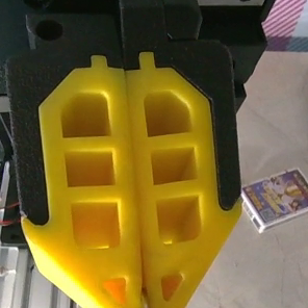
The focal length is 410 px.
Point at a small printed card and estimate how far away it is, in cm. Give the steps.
Pixel: (282, 199)
Edges: (272, 176), (290, 220)
Apparent span = √((290 − 272)² + (220 − 176)²) = 48 px
Physical span ≈ 5.9 cm
Distance from the camera = focal length × physical span / apparent span = 410 × 5.9 / 48 = 50.4 cm
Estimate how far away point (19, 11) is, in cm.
9.9
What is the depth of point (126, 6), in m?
0.096
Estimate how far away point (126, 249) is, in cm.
9.1
